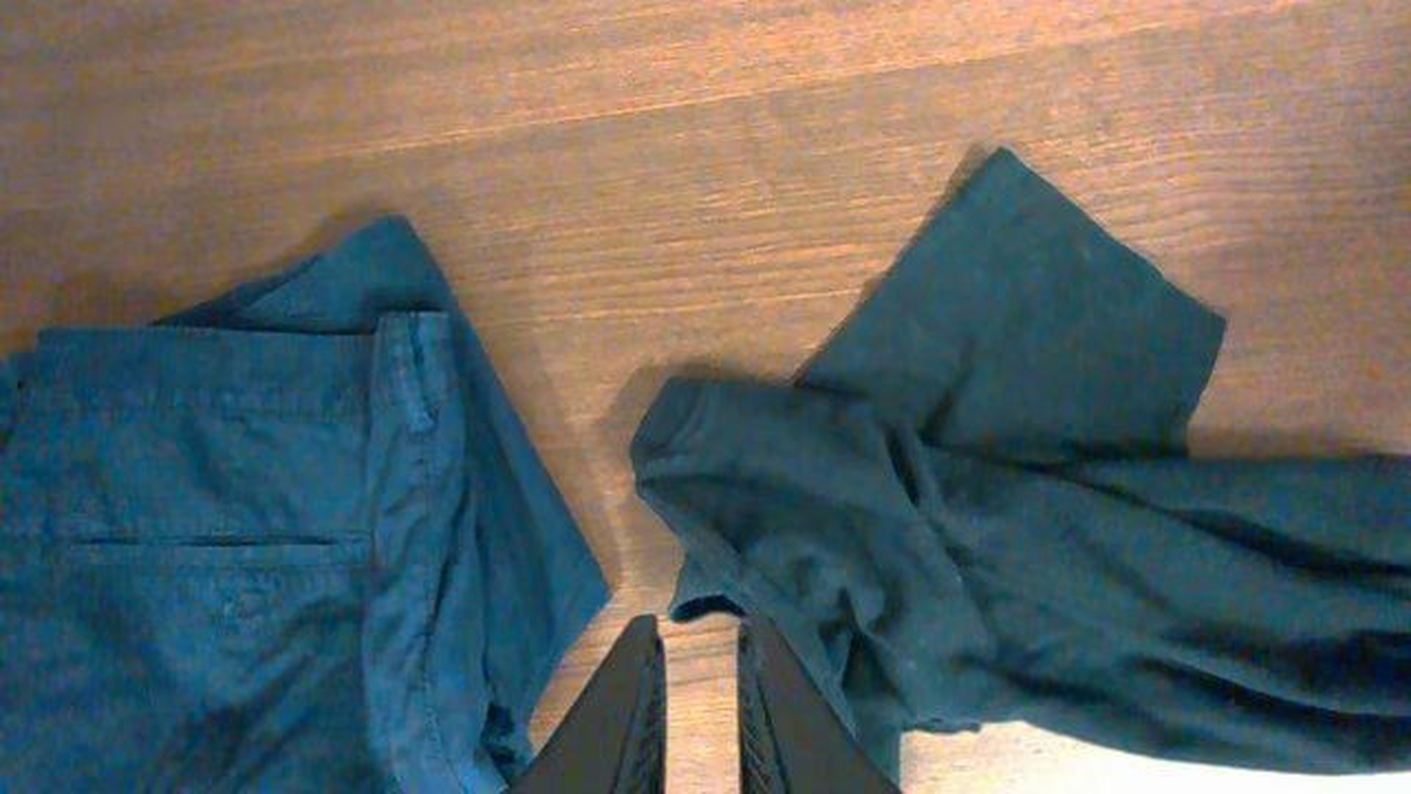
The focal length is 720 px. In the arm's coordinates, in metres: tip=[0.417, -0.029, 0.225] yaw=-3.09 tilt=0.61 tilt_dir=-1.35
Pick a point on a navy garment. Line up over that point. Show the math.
Navy garment: at (305, 587)
Going straight down, the gripper lands at: (760, 549)
Gap right in the picture ≈ -0.206 m
Gap up in the picture ≈ -0.021 m
Picture right, in the arm's axes = (cos(yaw), sin(yaw)) = (cos(-3.09), sin(-3.09)) = (-0.999, -0.052)
Picture up, in the arm's axes = (-sin(yaw), cos(yaw)) = (0.052, -0.999)
Move = gap right × picture right + gap up × picture up = -0.206 × (-0.999, -0.052) + (-0.021) × (0.052, -0.999) = (0.205, 0.032) m
Target = tip + move = (0.417, -0.029) + (0.205, 0.032) = (0.622, 0.003) m
Distance to move = √(0.205² + 0.032²) = 0.207 m
Lined up already (within 0.02 m)? 0.207 ≥ 0.02, so no
